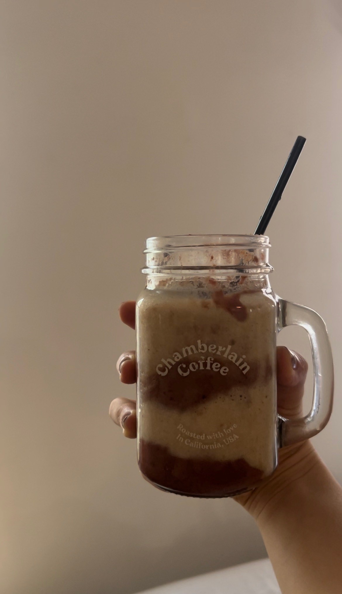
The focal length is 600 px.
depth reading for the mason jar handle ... 12.4 inches
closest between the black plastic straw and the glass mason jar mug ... the glass mason jar mug
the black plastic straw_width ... 0.2 inches
